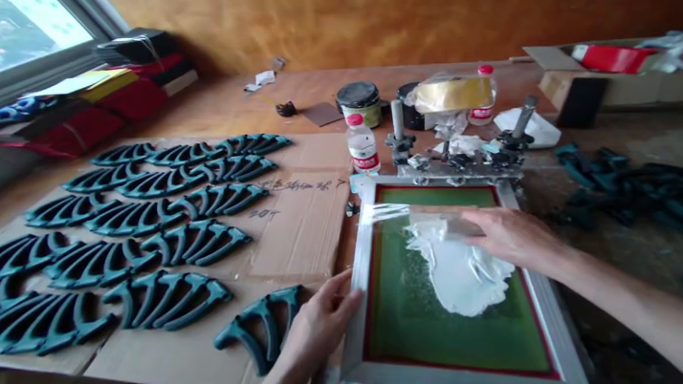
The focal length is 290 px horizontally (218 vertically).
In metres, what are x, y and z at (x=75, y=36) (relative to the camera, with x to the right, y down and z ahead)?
(-1.284, -0.978, 1.287)

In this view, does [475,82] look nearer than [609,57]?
Yes

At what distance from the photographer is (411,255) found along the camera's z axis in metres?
0.486

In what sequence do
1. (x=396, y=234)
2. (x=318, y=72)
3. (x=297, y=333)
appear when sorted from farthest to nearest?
(x=318, y=72) → (x=396, y=234) → (x=297, y=333)

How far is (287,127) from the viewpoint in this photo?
0.949m

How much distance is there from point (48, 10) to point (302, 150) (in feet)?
5.084

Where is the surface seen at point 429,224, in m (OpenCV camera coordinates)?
(0.143, 0.066, 0.499)

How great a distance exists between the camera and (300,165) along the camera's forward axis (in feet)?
2.639

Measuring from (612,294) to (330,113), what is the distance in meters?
0.883

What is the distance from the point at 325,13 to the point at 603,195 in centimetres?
114.6

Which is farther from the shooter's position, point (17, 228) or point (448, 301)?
point (17, 228)

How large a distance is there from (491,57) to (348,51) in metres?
0.621

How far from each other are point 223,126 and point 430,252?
895mm

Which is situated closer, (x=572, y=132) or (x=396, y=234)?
(x=396, y=234)

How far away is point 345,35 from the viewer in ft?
3.409

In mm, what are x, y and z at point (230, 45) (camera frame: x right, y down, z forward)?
(-516, -882, 1206)

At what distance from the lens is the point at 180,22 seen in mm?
1108

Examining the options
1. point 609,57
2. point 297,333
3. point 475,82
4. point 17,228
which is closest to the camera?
point 475,82

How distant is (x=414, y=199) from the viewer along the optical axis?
56.7cm

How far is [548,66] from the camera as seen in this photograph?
0.651 m

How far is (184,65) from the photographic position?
134.2 cm

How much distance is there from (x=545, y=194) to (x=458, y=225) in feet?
1.169

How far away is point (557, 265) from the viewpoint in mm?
305
